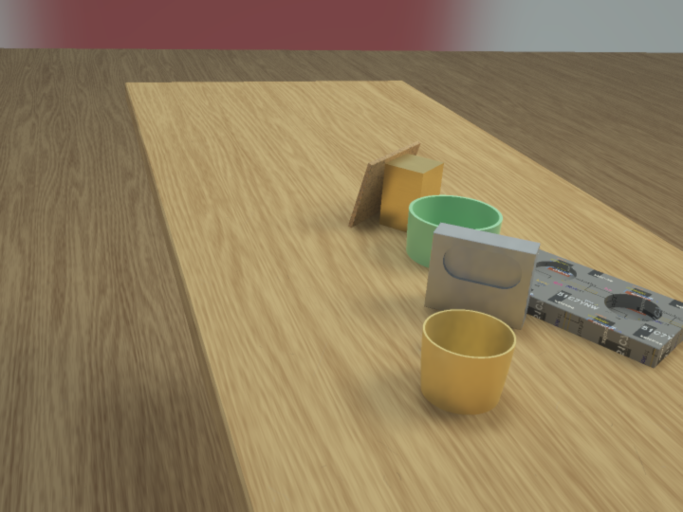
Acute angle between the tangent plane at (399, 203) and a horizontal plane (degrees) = 90
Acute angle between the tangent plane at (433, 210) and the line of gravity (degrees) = 2
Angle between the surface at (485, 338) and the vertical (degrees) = 4
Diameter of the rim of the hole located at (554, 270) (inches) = 1.5
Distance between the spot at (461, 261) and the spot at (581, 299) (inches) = 4.3
